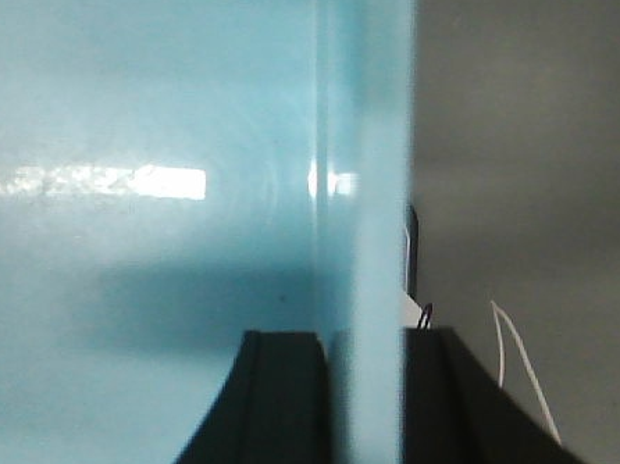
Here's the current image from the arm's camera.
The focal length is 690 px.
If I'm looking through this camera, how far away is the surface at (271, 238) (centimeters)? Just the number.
17.9
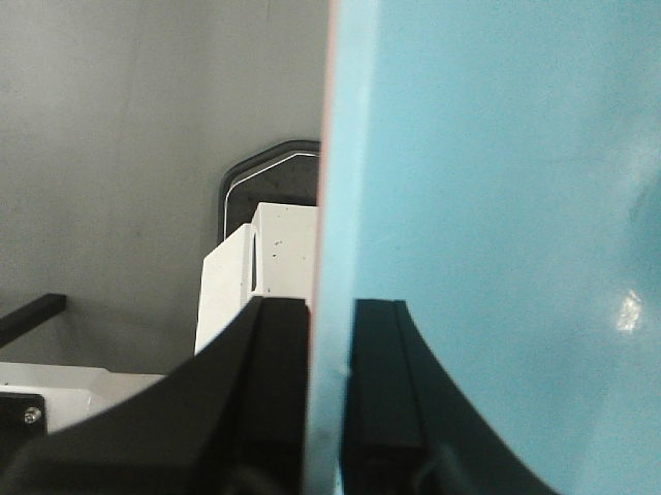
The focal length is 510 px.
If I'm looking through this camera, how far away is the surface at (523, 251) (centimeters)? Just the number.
18.3
